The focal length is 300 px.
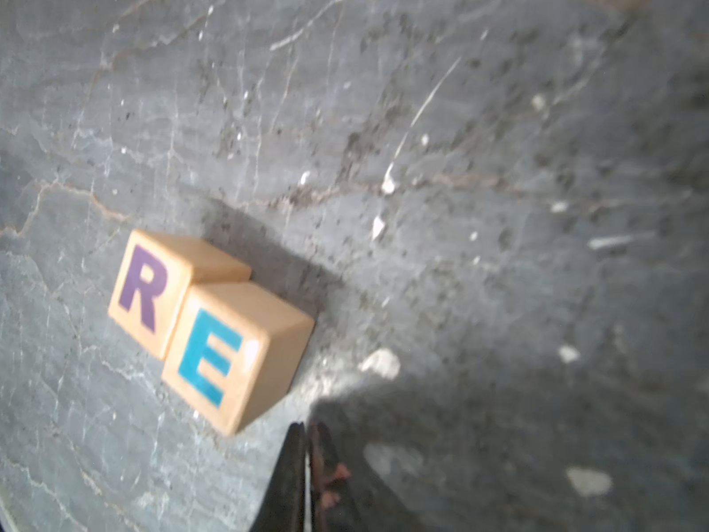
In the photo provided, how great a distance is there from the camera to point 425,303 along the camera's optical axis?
0.293ft

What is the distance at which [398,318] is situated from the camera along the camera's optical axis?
0.091 metres

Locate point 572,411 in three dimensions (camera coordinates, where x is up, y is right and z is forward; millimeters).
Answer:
(-32, 51, 80)

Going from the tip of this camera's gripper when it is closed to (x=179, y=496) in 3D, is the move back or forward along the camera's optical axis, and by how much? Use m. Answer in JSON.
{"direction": "forward", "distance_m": 0.021}

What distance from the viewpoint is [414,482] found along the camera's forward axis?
0.293 ft

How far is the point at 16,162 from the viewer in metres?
0.157

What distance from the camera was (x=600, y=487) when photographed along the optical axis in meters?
0.078

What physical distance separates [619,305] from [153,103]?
0.572 feet

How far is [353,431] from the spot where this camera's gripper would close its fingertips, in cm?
1.3

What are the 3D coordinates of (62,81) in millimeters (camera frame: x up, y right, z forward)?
(97, -163, 144)

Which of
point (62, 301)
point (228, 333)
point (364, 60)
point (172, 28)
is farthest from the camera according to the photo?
point (62, 301)

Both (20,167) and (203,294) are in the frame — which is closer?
(203,294)

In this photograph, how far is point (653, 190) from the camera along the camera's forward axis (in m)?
0.077

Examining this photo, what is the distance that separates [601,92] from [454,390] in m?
0.077

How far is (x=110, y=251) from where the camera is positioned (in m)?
0.130

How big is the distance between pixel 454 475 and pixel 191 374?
7.7 centimetres

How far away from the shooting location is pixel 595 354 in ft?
0.259

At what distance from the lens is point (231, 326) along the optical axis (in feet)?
0.240

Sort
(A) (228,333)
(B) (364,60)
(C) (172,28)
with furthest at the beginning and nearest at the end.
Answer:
(C) (172,28) > (B) (364,60) > (A) (228,333)

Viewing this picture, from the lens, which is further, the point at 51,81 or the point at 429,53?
the point at 51,81

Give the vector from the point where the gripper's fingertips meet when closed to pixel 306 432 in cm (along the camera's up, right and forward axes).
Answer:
(-0.1, -0.3, 0.4)

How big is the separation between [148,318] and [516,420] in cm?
10.5

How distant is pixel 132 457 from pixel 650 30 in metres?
0.217

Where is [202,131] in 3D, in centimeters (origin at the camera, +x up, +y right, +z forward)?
(5.1, -6.3, 11.4)

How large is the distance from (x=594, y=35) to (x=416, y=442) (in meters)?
0.106

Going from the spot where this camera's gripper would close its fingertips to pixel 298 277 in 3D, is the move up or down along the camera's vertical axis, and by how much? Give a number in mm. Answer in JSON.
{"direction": "up", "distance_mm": 47}

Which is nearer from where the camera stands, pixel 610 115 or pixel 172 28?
pixel 610 115
